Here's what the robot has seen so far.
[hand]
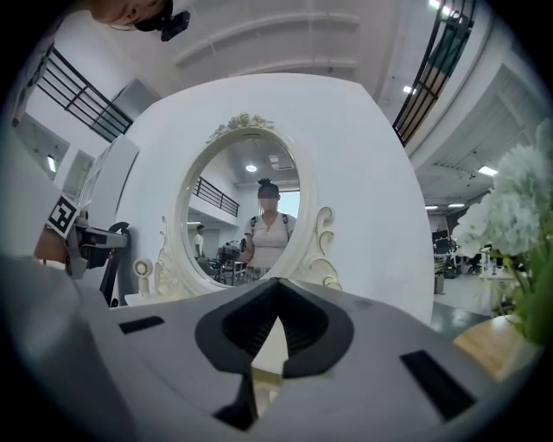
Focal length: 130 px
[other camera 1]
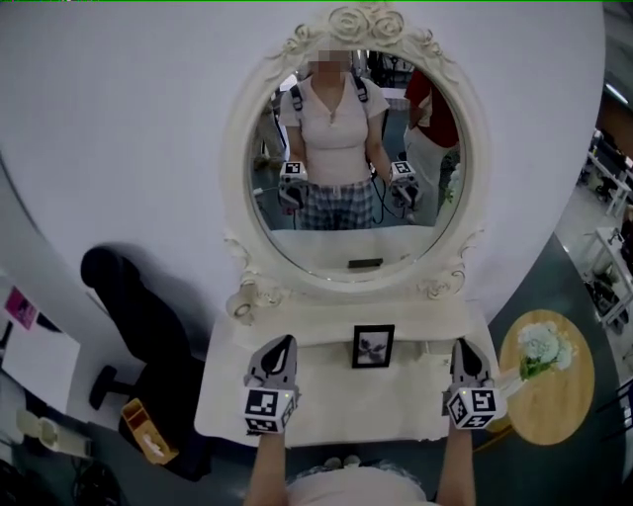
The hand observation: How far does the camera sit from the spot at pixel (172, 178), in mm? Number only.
482
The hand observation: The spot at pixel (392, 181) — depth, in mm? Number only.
344
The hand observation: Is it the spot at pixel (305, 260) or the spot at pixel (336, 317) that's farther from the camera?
spot at pixel (305, 260)
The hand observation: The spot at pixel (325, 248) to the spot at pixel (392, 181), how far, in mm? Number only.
328
